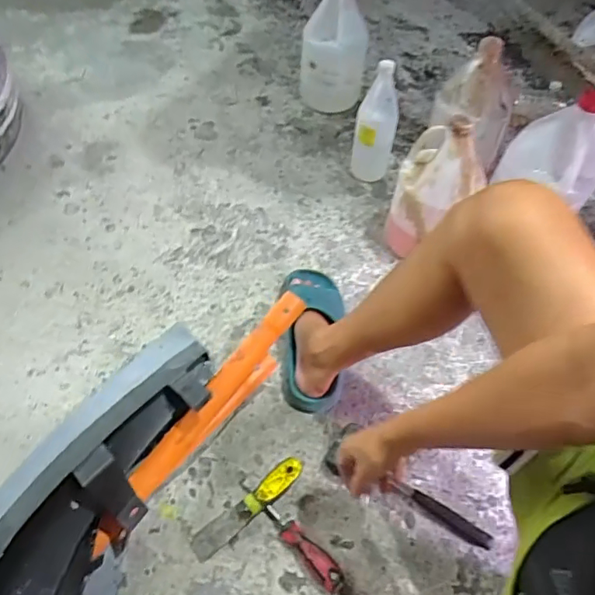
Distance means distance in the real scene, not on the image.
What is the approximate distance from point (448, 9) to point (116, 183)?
1.224 m

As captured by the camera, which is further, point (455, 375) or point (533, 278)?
point (455, 375)

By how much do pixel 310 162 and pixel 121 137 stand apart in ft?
1.475

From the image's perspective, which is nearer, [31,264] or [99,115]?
[31,264]

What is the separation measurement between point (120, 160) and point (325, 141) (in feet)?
1.584

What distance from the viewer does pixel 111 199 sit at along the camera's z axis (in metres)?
1.088

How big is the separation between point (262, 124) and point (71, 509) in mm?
951

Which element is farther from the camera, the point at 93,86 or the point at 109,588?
the point at 93,86

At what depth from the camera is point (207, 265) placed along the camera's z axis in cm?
99.3

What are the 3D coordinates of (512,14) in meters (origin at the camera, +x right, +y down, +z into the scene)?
(0.642, -0.846, 1.503)

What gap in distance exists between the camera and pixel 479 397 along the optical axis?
1.388ft

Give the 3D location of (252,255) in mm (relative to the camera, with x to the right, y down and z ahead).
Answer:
(-91, -83, 1006)

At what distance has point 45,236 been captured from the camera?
3.366ft

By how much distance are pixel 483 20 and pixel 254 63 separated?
0.687 meters

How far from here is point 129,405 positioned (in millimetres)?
686

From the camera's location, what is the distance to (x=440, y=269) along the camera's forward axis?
1.780ft

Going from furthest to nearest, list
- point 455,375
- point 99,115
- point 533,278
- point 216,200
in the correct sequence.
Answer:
point 99,115, point 216,200, point 455,375, point 533,278

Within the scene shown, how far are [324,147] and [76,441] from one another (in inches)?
33.15

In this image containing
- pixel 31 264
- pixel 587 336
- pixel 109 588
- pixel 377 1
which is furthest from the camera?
pixel 377 1

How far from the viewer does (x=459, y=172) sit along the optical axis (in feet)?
2.738

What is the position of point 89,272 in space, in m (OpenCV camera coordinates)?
(-0.403, -0.049, 0.975)

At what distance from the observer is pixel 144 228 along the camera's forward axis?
1051 millimetres

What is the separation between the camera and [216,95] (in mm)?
1293
